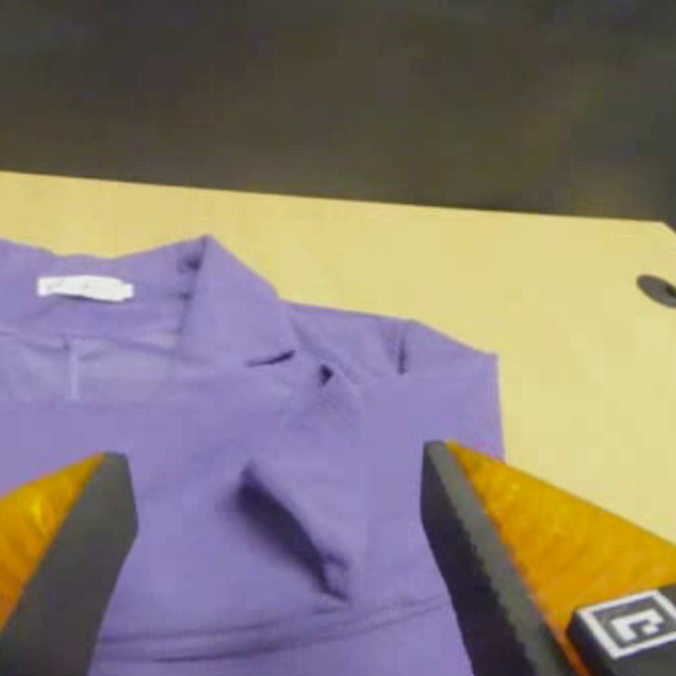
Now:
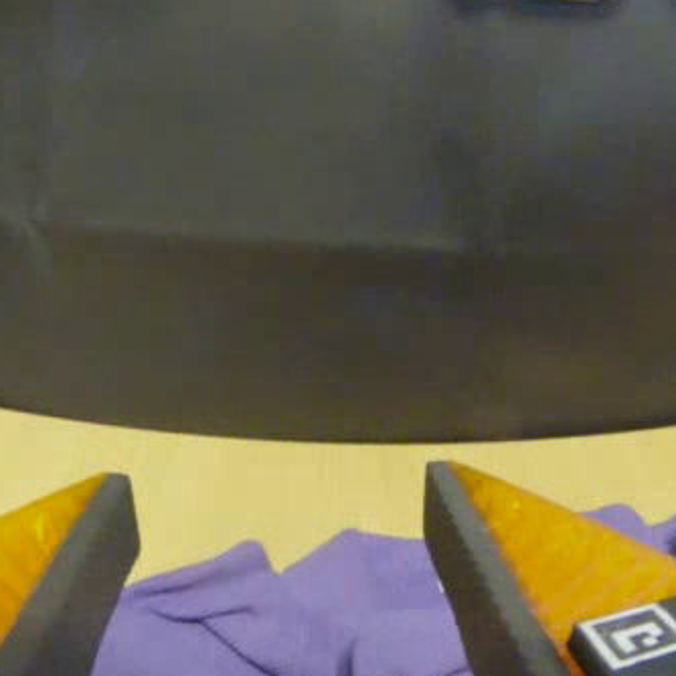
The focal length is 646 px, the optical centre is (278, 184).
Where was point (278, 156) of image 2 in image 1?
out of view
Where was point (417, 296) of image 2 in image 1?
[55, 23]
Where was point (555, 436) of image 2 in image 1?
[198, 187]
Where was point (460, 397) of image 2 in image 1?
[96, 125]
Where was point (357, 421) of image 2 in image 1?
[7, 147]
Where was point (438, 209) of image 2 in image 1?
out of view
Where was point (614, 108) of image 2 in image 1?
out of view
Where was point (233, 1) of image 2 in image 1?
out of view
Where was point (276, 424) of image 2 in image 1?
out of view
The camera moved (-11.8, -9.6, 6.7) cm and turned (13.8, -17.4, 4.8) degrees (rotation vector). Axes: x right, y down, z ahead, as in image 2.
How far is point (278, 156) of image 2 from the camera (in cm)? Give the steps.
Match in image 1: out of view, so can't triangulate
Depth by eye ≈ 38.9 cm
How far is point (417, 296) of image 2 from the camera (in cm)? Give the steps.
Match in image 1: (55, 23)
Lens distortion: too large to triangulate
Depth by eye ≈ 41.2 cm
